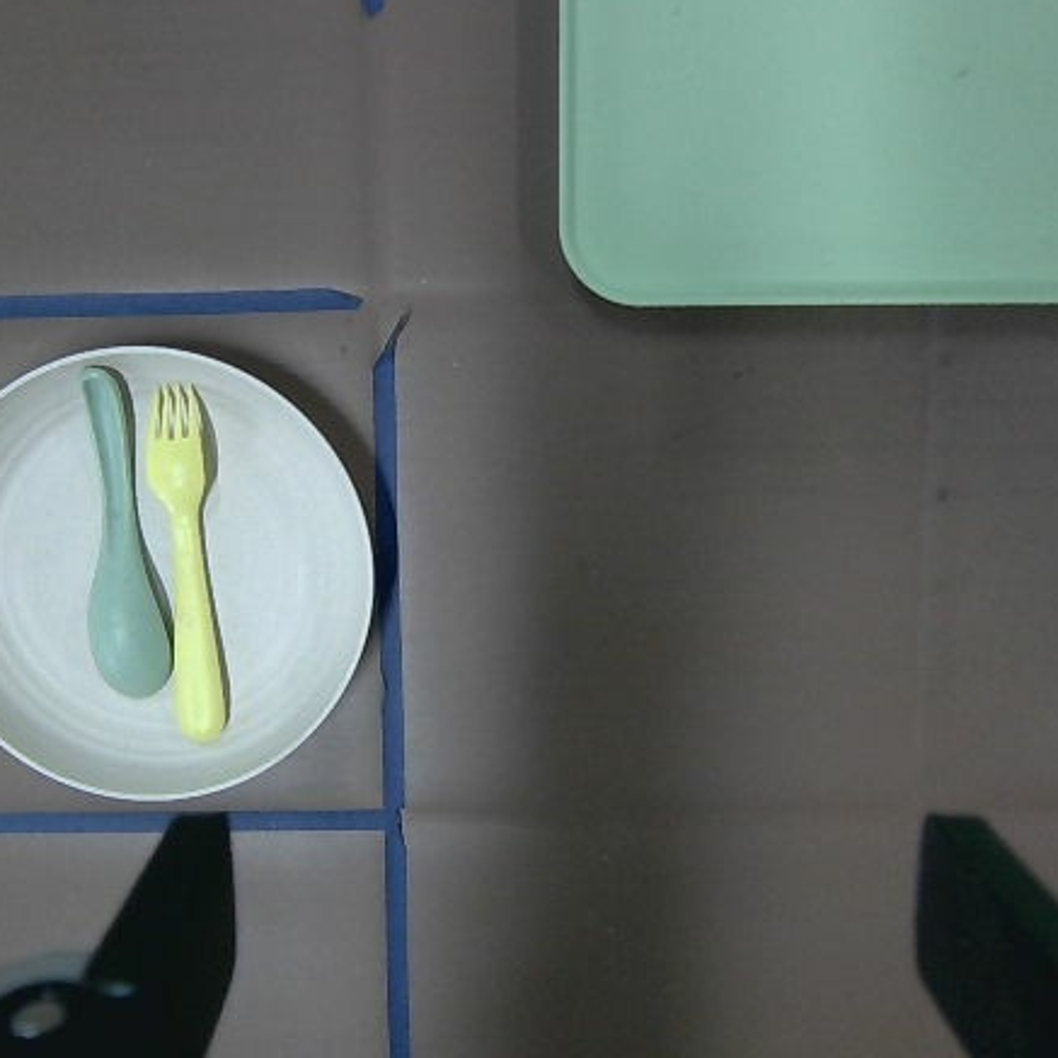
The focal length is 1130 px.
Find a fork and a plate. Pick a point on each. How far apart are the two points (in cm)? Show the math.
Fork: pixel (175, 441), depth ≈ 49.0 cm
Plate: pixel (13, 502), depth ≈ 50.8 cm
Offset in the image plane ≈ 8.2 cm
Depth offset = 50.8 − 49.0 = 1.8 cm
Distance = √(offset in the image plane² + depth offset²) = √(8.2² + 1.8²) = 8.4 cm
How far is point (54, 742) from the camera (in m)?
0.53
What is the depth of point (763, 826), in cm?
52.3
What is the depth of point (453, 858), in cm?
52.9
